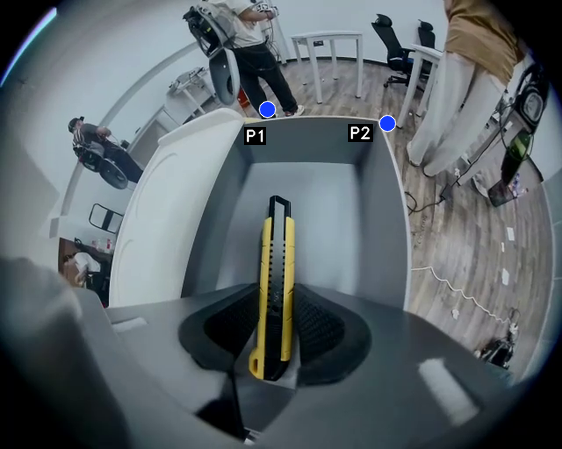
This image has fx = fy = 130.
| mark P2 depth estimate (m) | 0.81 |
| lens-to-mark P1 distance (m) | 1.04 |
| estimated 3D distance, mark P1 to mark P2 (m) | 1.10 |
